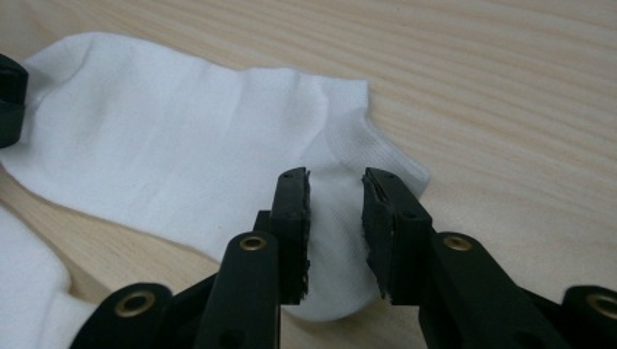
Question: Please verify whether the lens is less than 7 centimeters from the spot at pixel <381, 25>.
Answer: nope

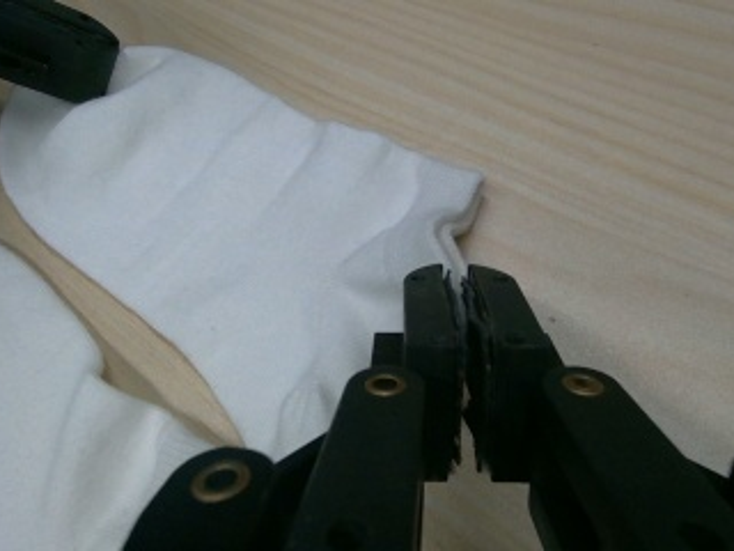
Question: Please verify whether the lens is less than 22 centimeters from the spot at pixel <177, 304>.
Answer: yep

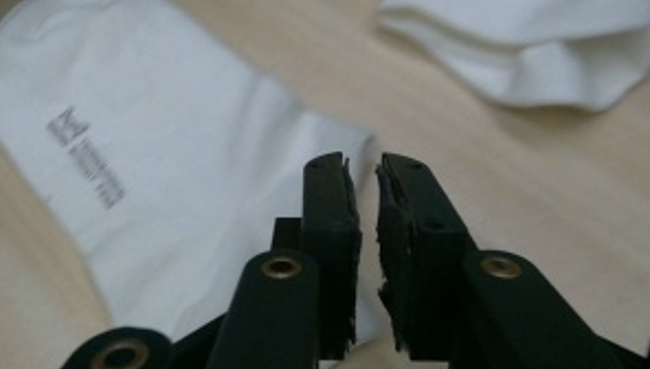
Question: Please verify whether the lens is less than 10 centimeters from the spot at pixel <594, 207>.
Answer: nope

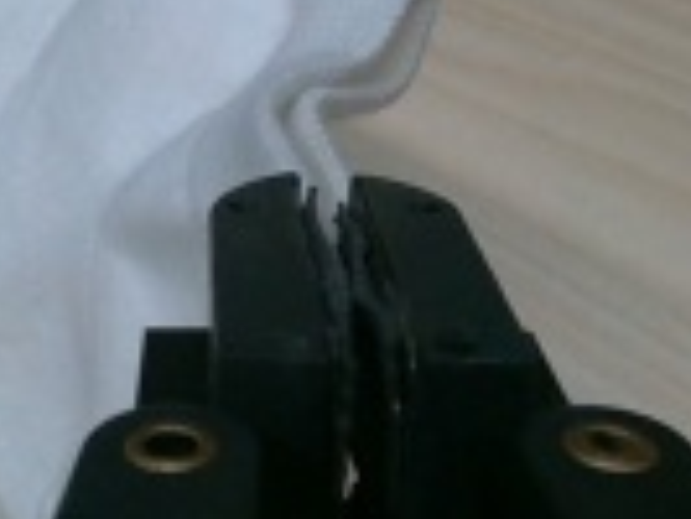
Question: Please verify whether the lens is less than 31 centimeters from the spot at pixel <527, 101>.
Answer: yep

